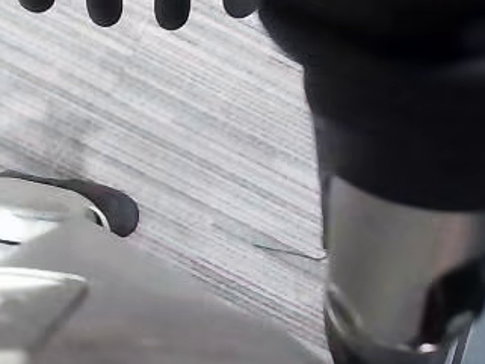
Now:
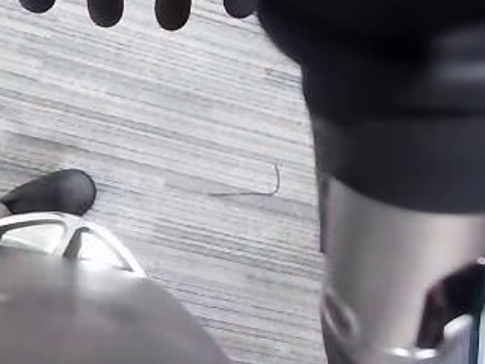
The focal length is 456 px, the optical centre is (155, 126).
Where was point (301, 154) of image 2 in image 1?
hidden
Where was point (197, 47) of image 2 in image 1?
[271, 93]
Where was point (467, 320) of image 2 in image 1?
on the gripper
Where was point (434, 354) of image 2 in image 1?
on the gripper
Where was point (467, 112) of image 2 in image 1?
on the gripper
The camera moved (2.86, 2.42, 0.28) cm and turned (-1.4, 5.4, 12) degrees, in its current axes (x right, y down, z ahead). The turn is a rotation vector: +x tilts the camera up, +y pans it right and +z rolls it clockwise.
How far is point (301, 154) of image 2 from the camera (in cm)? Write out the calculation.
In image 1: hidden, so can't triangulate
Depth ≈ 65.9 cm
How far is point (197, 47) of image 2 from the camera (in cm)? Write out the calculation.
In image 1: (271, 93)
Lens distortion: small
With the camera's turn undone = (271, 93) rotated by (1.4, -5.4, -12) degrees = (216, 64)
Disparity in x = 216 - 197 = 19 px
Pixels from centre = 216 - 155 = 61 px
Depth = (focal length * move right - pixels from centre * move ahead) / disparity = (456 * 2.86 - 61 * 0.28) / 19 = (1304.16 - 17.08) / 19 = 1287.08 / 19 = 67.7 cm
